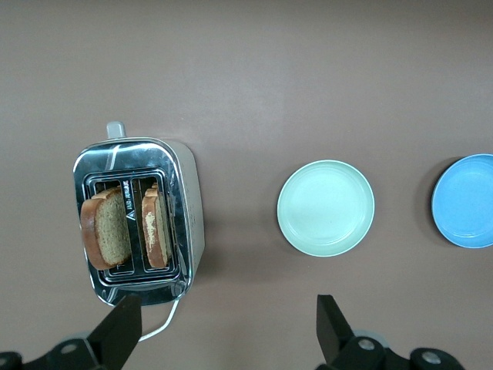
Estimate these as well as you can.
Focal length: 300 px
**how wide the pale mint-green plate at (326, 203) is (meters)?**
0.20 meters

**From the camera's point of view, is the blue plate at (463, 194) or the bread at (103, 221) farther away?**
the blue plate

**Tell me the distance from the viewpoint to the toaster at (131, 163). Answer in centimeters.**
41 centimeters

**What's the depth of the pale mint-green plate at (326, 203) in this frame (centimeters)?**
61 centimeters

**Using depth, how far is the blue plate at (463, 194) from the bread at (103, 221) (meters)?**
0.68 meters

